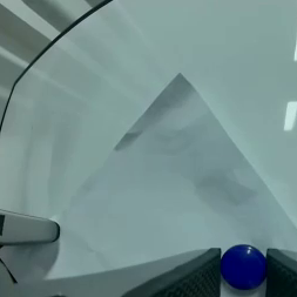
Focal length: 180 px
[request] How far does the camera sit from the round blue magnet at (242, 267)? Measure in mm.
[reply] Looking through the camera, the round blue magnet at (242, 267) is about 87 millimetres away.
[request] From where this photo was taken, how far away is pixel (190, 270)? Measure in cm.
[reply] From where the picture was taken, pixel (190, 270) is about 7 centimetres away.
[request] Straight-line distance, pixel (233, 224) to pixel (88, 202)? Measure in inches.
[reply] The distance from pixel (233, 224) to pixel (88, 202) is 6 inches.
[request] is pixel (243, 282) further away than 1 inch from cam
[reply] yes
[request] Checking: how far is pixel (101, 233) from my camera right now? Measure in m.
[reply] Seen from the camera, pixel (101, 233) lies at a depth of 0.17 metres.
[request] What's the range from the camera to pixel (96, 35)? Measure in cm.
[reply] In this image, the depth of pixel (96, 35) is roughly 30 centimetres.
